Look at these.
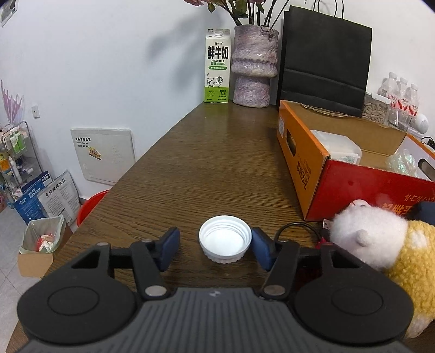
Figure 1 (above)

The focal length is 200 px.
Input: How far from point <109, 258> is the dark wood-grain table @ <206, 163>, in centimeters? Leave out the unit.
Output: 21.3
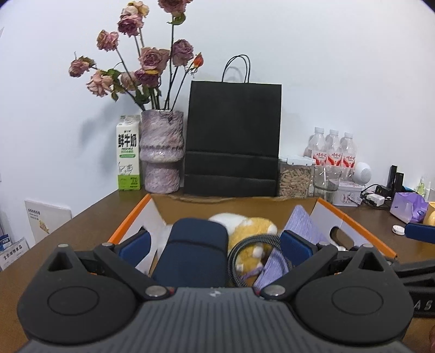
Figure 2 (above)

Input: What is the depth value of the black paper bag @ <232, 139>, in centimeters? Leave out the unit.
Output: 53.8
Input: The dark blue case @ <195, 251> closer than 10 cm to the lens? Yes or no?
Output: no
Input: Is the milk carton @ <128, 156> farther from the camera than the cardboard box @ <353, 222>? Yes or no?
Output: yes
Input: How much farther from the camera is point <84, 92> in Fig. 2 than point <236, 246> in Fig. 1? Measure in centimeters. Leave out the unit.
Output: 48.8
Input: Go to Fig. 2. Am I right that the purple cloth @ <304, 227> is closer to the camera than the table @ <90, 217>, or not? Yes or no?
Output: yes
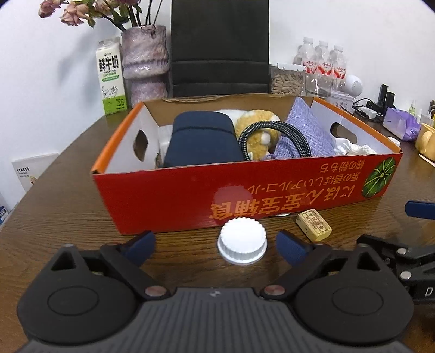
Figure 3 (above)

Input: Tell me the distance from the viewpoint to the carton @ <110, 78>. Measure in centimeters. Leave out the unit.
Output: 47.3
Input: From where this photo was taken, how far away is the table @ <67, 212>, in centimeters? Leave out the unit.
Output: 20.0
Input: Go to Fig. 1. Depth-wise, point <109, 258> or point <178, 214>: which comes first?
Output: point <109, 258>
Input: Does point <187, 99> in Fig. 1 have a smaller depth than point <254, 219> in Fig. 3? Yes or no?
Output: no
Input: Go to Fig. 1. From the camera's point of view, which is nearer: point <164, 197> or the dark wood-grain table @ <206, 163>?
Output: point <164, 197>
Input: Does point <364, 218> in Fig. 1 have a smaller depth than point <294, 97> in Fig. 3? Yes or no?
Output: yes
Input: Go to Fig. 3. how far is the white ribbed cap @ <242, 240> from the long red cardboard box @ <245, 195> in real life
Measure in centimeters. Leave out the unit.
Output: 3.5
